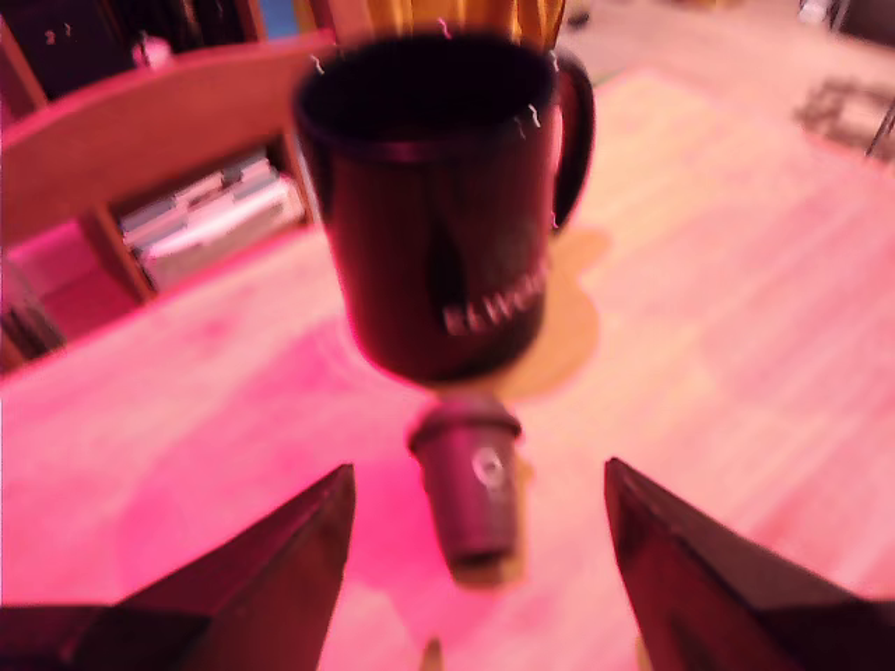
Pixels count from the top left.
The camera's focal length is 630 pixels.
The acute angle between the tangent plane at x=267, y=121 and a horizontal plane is 81°.
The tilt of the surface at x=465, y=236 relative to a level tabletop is 90°.
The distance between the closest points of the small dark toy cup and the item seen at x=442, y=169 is 37 mm.
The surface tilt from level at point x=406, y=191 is 90°.
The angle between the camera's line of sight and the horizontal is 47°.
